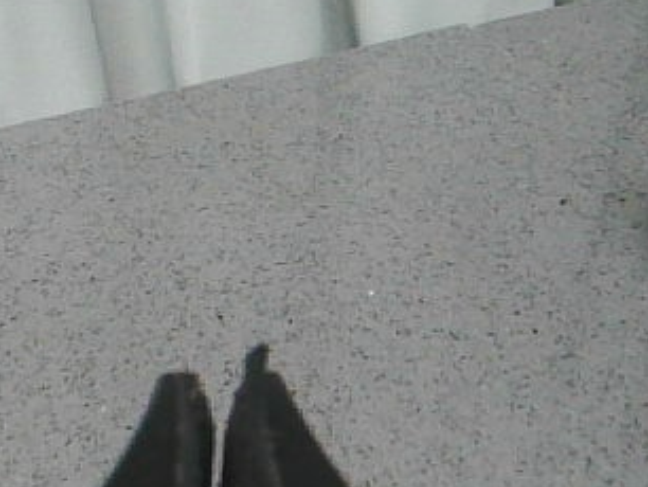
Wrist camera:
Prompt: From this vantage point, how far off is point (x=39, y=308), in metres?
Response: 0.438

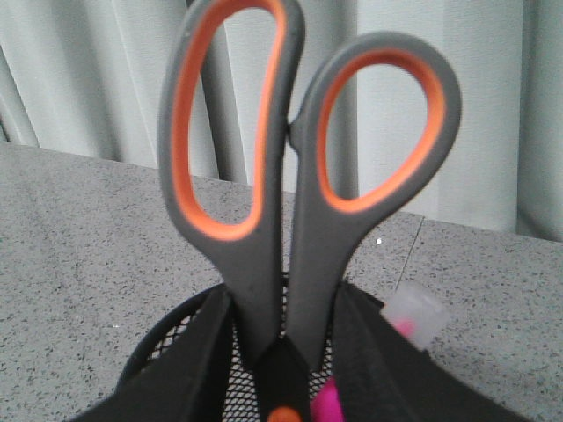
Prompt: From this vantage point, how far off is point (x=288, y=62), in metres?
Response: 0.091

